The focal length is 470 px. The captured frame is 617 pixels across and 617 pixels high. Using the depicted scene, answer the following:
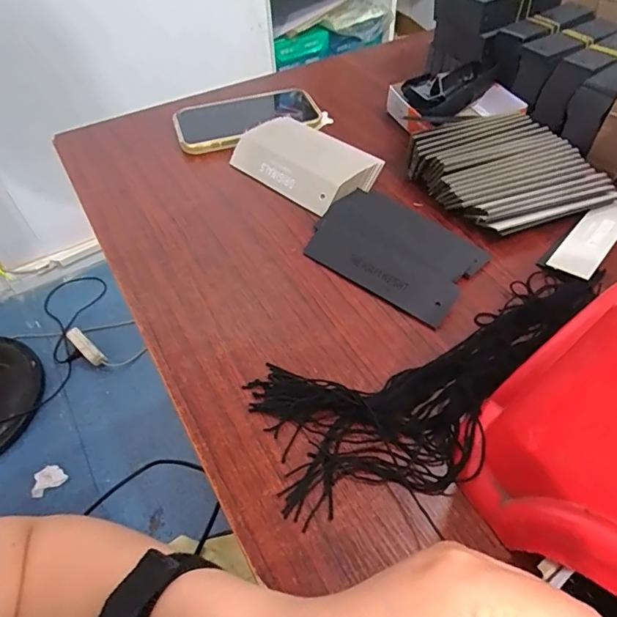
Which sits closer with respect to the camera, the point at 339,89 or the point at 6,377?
the point at 339,89

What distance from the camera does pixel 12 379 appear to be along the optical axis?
1248 millimetres

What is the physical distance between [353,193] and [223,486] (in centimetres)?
27.4

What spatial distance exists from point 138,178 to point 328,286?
0.799ft

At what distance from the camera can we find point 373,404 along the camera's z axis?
289mm

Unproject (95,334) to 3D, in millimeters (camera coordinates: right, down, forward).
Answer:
(-609, 74, 1346)

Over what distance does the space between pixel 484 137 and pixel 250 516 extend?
374 millimetres

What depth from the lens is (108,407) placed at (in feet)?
3.861

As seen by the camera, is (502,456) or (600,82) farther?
(600,82)

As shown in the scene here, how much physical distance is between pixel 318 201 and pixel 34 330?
4.144 feet

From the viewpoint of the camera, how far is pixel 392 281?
35.8cm

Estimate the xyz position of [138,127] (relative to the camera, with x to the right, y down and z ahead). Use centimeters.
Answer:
(-19.3, -20.5, 53.2)

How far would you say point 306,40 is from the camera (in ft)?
4.552

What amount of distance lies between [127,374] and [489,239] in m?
1.056

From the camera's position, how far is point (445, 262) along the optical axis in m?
0.366

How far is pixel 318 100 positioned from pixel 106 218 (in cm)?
26.8

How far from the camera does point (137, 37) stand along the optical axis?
0.969m

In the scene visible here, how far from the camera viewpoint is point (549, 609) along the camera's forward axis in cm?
13.7

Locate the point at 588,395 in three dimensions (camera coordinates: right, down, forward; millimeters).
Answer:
(118, 37, 198)

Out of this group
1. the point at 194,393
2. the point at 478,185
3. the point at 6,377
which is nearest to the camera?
the point at 194,393

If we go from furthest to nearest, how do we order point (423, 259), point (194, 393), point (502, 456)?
1. point (423, 259)
2. point (194, 393)
3. point (502, 456)

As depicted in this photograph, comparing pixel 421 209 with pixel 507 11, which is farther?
pixel 507 11

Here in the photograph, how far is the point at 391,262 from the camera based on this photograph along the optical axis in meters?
0.367
